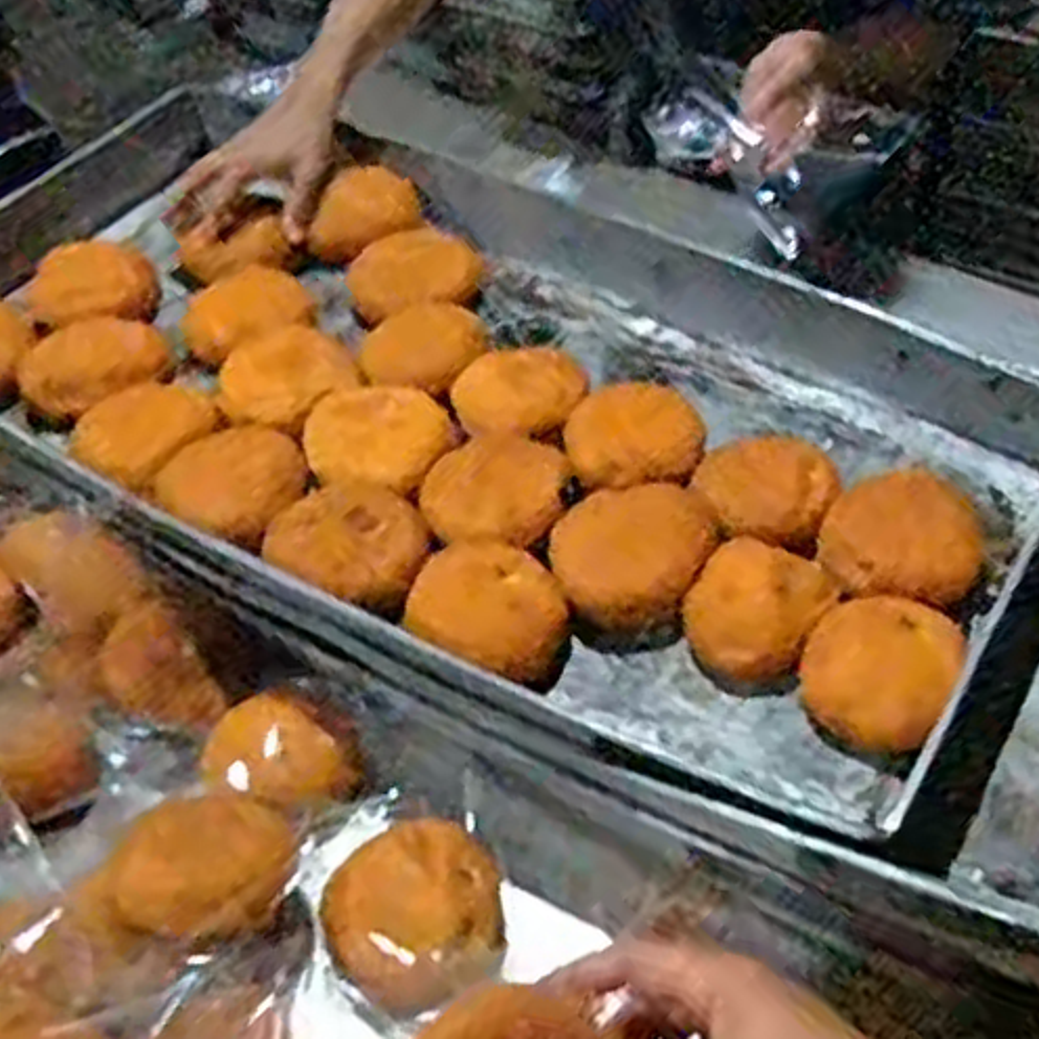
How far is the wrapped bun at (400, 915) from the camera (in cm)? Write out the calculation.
Edges: (412, 817), (412, 1015)
Actual span ~ 10.7 cm
Apparent span = 1015 - 817 = 198 px
Focal length ~ 1260 px
Depth = focal length * actual span / apparent span = 1260 * 10.7 / 198 = 68.1 cm
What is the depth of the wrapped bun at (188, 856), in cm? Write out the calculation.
Edges: (102, 866), (296, 864)
Actual span ~ 10.2 cm
Apparent span = sqrt((296 - 102)**2 + (866 - 864)**2) = 194 px
Depth = focal length * actual span / apparent span = 1260 * 10.2 / 194 = 66.2 cm
